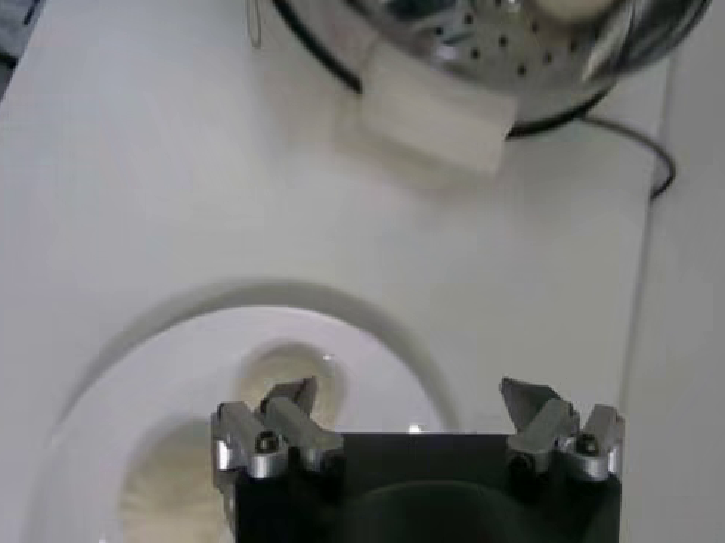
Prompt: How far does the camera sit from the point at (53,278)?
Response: approx. 37.1 centimetres

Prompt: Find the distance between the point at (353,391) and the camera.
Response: approx. 39.8 centimetres

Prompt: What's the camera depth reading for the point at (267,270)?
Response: approx. 40.1 centimetres

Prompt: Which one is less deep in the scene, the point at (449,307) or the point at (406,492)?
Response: the point at (406,492)

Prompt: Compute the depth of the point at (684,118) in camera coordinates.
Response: approx. 50.1 centimetres

